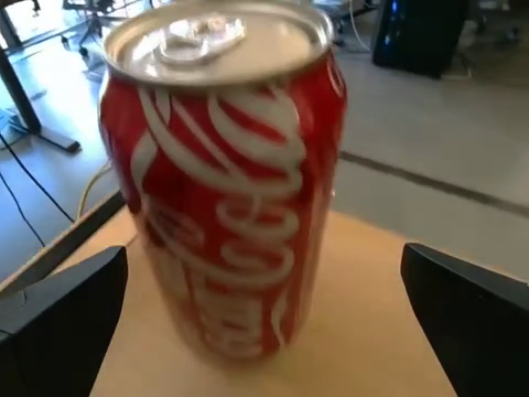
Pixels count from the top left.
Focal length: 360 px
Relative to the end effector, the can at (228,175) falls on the left.
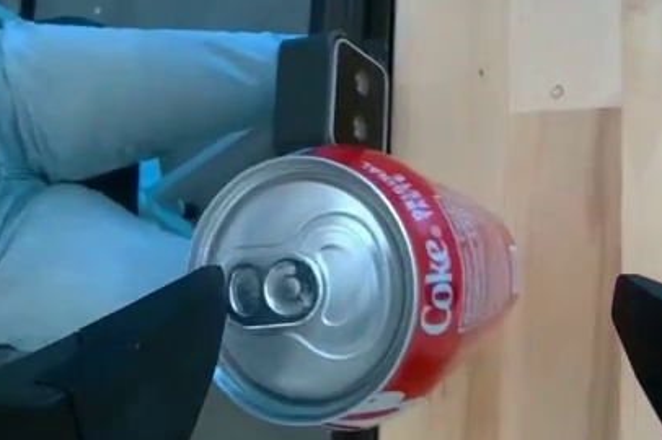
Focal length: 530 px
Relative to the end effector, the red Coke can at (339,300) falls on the left.
